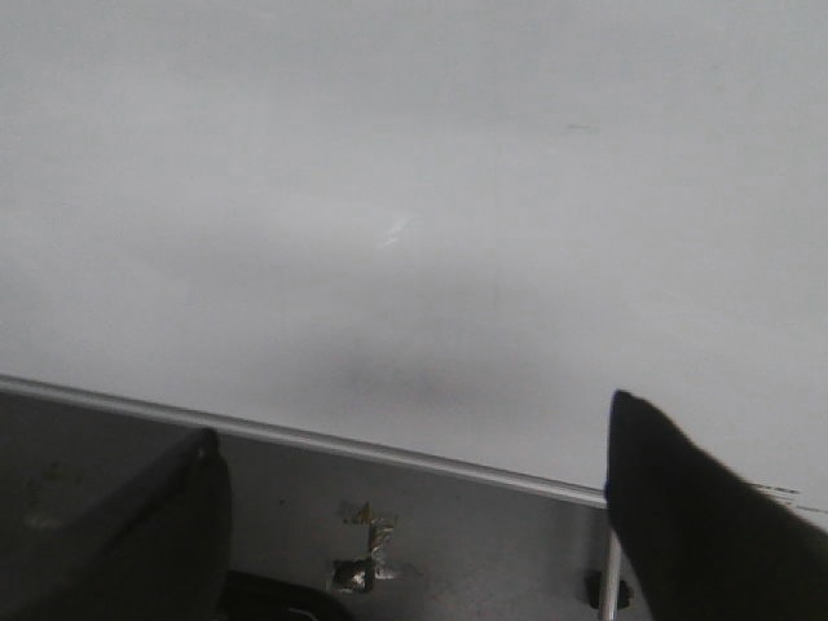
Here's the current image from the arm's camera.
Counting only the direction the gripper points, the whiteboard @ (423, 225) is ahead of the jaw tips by 203 mm.
